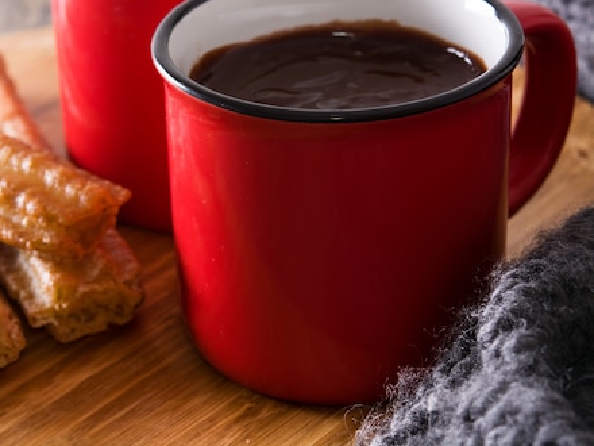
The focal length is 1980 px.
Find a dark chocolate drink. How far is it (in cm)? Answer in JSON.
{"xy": [339, 66], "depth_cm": 47.3}
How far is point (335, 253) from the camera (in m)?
0.445
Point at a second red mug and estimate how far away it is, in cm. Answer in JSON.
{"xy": [351, 181], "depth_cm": 43.5}
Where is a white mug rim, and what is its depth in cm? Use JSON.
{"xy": [335, 114], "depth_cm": 42.7}
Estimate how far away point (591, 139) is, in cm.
56.0
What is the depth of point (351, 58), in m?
0.476
